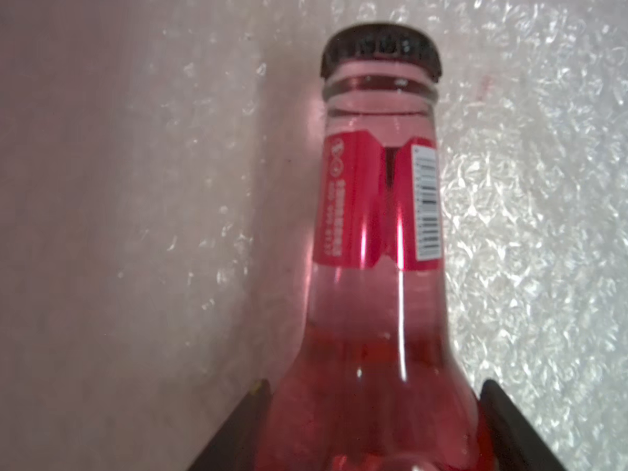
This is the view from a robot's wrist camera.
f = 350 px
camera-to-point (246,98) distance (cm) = 10.4
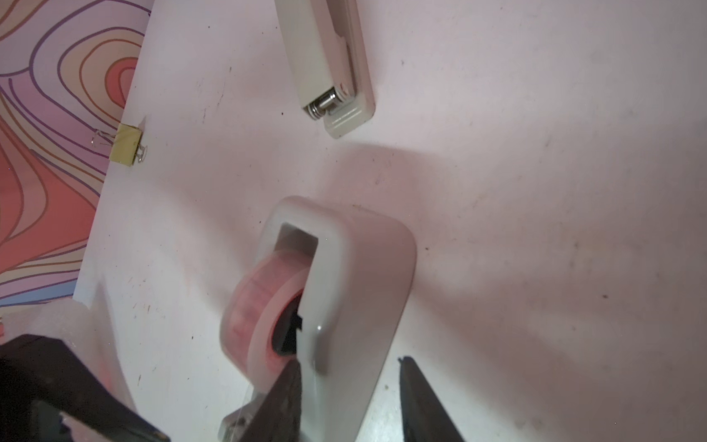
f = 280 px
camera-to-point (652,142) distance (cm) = 9.2
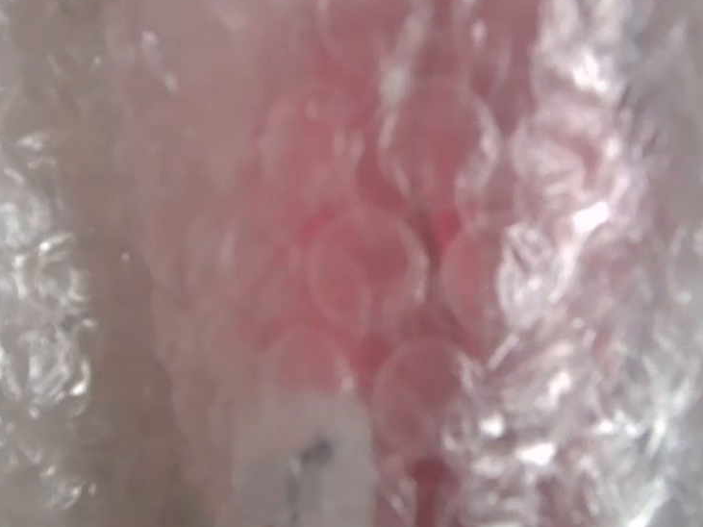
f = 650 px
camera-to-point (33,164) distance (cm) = 10.1
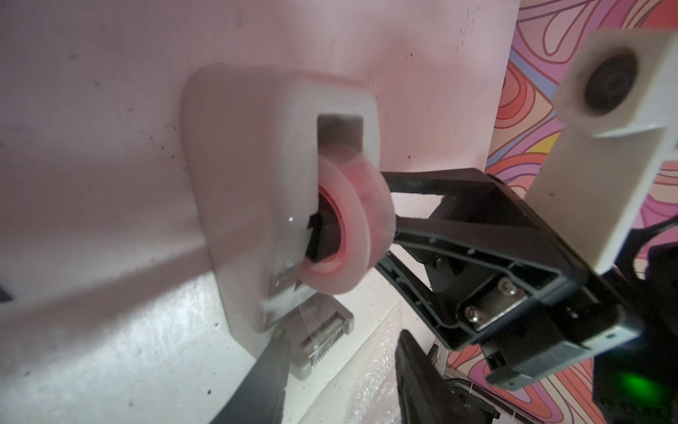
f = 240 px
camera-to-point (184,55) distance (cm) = 7.7
